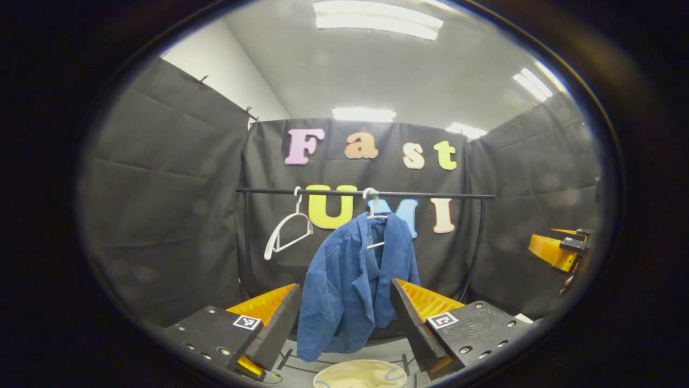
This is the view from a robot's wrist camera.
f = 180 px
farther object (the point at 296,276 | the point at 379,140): the point at 379,140
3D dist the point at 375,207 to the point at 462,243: 814 millimetres
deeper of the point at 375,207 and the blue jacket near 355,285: the point at 375,207
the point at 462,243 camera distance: 1101 millimetres
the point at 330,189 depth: 1185 millimetres
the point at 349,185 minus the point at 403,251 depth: 650 millimetres
